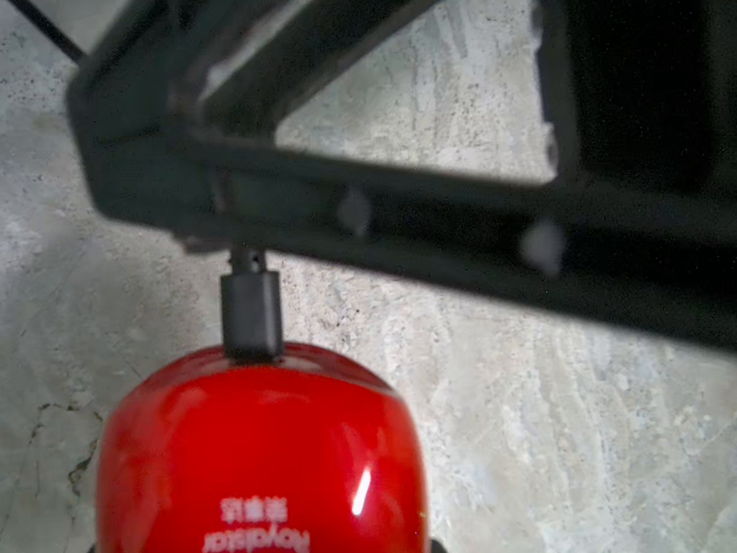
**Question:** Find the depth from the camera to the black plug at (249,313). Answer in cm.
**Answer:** 7.6 centimetres

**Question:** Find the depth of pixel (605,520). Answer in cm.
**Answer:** 19.7 centimetres

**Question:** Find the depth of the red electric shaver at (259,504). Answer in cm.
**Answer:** 6.3 centimetres

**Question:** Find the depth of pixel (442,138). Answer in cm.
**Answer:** 19.7 centimetres

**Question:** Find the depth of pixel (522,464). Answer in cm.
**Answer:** 18.6 centimetres

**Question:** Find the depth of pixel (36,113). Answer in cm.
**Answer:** 13.4 centimetres

